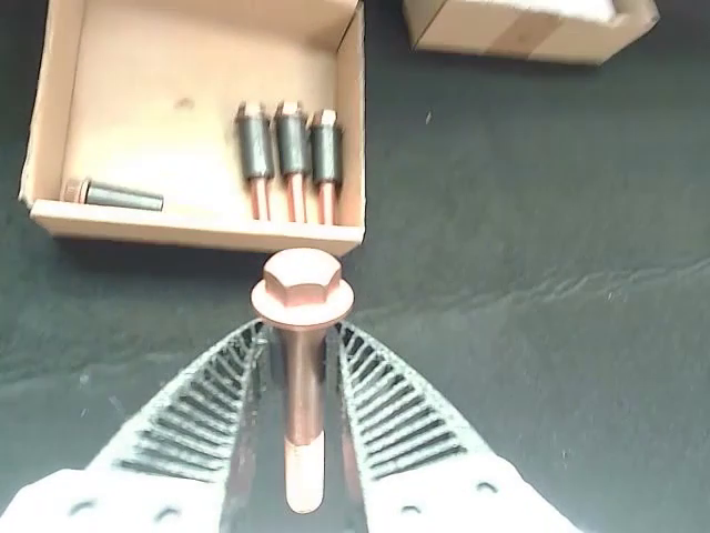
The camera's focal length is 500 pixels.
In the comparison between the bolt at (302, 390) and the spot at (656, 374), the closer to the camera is the bolt at (302, 390).
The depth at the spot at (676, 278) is 383 millimetres.
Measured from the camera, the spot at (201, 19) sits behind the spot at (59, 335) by 57 millimetres.
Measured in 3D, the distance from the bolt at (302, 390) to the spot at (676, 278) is 368 millimetres.
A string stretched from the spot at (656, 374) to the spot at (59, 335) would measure 369 millimetres.
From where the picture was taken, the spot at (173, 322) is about 252 millimetres away.
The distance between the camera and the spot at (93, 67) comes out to 264 millimetres.
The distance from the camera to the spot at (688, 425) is 348 millimetres.
